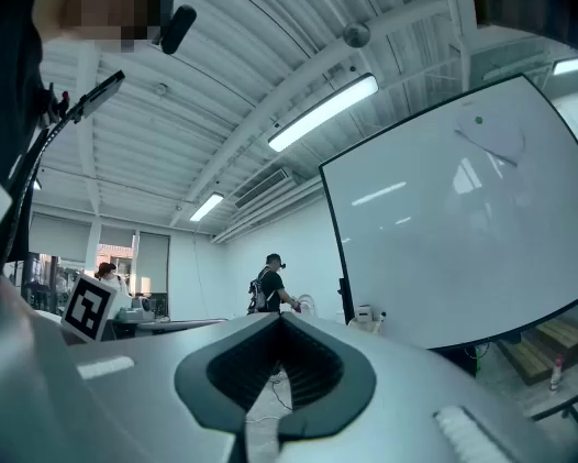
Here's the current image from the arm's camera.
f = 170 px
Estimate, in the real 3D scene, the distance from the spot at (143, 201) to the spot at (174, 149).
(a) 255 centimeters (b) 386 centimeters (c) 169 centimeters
c
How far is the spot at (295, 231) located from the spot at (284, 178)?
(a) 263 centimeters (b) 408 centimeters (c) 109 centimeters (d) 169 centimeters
c
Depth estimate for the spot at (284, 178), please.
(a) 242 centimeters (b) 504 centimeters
a
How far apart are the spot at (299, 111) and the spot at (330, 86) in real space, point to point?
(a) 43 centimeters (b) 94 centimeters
a
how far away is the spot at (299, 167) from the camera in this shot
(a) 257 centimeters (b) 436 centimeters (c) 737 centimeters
a
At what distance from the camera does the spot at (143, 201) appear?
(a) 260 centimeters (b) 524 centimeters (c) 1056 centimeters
a
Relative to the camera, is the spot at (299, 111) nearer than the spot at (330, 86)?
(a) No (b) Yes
a
